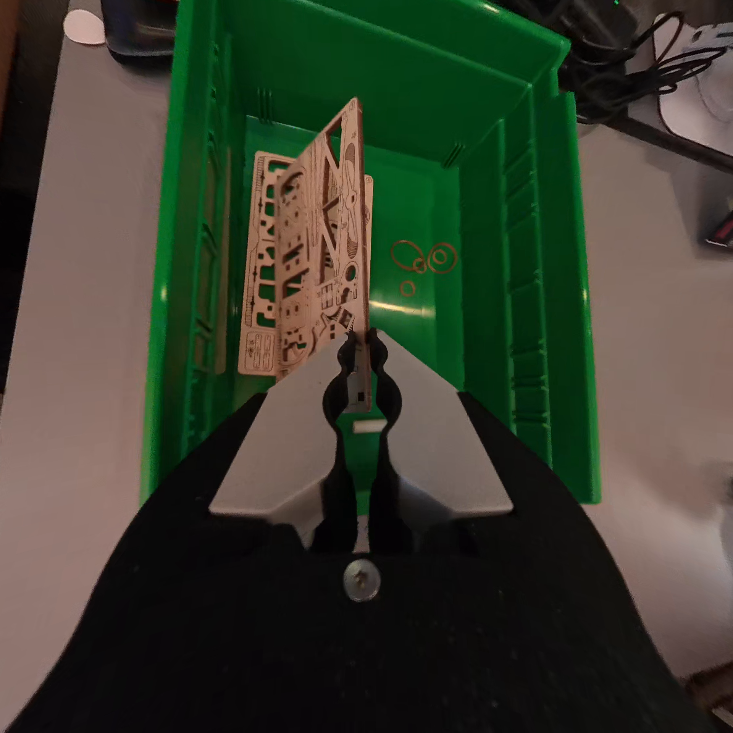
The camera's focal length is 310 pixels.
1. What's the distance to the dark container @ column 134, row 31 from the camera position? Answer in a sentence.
It's 0.198 m away.
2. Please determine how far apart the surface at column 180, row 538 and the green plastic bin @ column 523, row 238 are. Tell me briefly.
Around 0.243 m.
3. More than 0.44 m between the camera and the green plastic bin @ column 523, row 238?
No.
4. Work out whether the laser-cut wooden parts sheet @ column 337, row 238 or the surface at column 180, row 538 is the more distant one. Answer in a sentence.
The laser-cut wooden parts sheet @ column 337, row 238 lies farther out.
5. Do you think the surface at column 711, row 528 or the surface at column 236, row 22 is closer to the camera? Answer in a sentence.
It's the surface at column 236, row 22.
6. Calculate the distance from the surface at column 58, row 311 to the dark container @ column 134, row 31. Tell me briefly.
roughly 0.186 m
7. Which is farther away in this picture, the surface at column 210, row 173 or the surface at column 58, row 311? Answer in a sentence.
The surface at column 58, row 311, it's more distant.
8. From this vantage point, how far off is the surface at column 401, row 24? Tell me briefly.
0.180 m or so.
